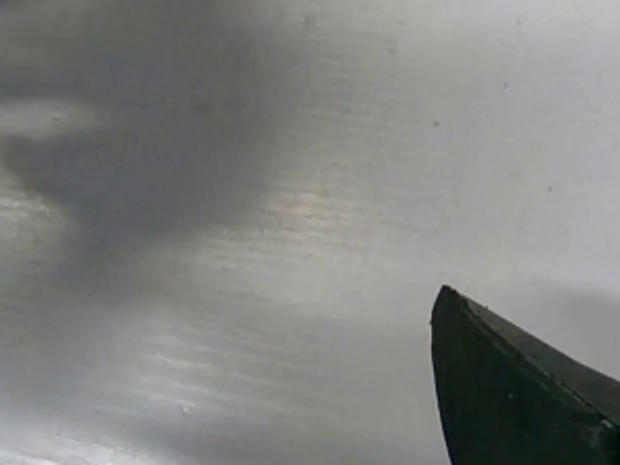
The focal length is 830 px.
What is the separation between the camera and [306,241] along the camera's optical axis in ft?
0.691

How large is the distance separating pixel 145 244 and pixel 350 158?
0.194 feet

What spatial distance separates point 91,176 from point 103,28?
0.045 metres

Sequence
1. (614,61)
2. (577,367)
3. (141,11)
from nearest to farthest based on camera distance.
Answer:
(577,367) < (614,61) < (141,11)

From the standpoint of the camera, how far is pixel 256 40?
225 millimetres

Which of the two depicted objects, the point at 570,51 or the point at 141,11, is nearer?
the point at 570,51

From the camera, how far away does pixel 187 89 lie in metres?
0.227

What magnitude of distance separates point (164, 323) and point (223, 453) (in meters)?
0.036

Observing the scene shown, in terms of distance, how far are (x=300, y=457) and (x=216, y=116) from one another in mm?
92

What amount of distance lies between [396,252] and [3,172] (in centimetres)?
11.6

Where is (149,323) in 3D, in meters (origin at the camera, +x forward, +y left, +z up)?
(0.214, 0.042, -0.024)

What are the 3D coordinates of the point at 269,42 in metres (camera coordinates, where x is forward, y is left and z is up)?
(0.224, 0.011, 0.052)

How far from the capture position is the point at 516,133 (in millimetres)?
206

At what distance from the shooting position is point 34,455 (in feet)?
0.700

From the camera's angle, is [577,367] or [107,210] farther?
[107,210]

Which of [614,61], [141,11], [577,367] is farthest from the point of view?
[141,11]

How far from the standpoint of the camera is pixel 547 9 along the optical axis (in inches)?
8.31

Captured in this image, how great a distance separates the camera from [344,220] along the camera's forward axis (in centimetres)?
21.0

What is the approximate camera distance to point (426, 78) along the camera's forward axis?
213mm

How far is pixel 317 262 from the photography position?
0.209 metres

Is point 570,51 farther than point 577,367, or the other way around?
point 570,51

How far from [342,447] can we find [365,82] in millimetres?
92

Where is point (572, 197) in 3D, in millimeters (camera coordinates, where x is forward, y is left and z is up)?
(200, -61, 8)
